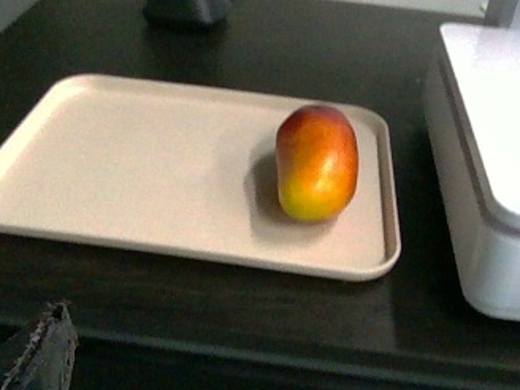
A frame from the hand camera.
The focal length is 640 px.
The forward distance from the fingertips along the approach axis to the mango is 317mm.
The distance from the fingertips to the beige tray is 411mm.
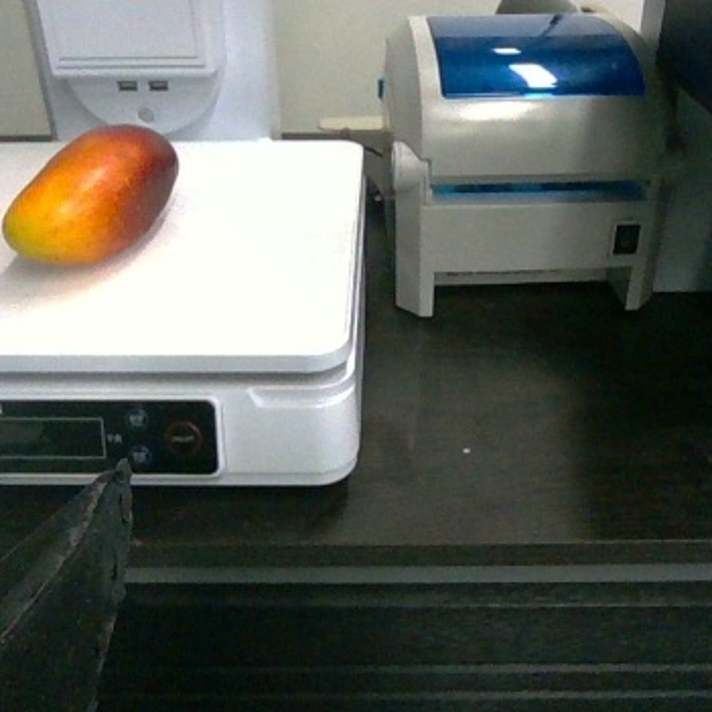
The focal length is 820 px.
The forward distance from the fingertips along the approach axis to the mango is 305mm.
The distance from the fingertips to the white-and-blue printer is 420mm.
